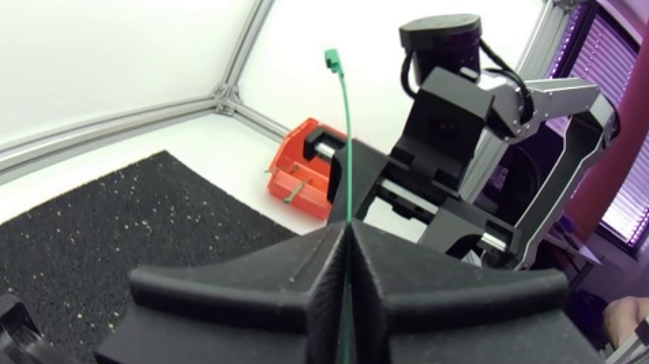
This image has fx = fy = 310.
Between pixel (323,22) and pixel (141,282), which is nearer the lens? Answer: Pixel (141,282)
Need the closer of pixel (145,172) and pixel (338,86) to the camera. Answer: Pixel (145,172)
i need the depth for pixel (499,0)
Measure in cm. Answer: 61.8 centimeters
If I drew a straight line from pixel (131,74) to pixel (338,86), how long would it be (cm)? Answer: 52.1 centimeters
Estimate the distance from the camera to pixel (307,217). Measure in cm. Answer: 58.9 centimeters
